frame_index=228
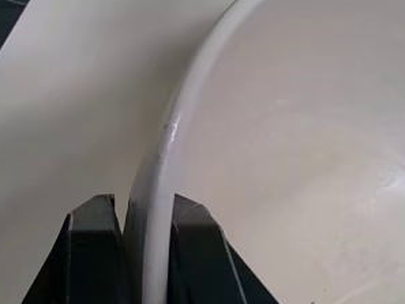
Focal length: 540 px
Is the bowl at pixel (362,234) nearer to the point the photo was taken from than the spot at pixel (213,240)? no
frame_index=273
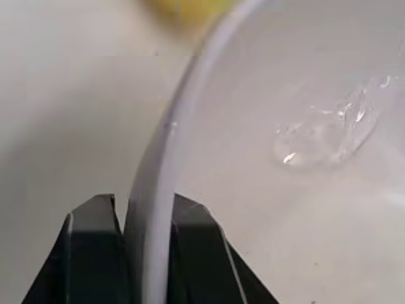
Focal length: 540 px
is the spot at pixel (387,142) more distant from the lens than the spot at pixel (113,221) yes
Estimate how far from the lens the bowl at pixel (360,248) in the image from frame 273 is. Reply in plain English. Its depth is about 15.5cm.
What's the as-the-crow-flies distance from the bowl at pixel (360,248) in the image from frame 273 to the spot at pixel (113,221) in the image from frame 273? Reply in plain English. Around 9.9cm, point to point.
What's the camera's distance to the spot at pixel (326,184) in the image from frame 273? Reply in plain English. 15.6cm, roughly.
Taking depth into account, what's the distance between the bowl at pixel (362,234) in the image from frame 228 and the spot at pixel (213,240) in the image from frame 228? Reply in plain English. Roughly 8.3cm in a straight line.
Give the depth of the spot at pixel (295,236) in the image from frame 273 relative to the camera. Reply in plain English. About 14.8cm.
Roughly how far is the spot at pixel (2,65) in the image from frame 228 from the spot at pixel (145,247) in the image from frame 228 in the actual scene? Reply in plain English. roughly 22.9cm
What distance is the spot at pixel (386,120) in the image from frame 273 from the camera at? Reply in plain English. I'd estimate 16.2cm.
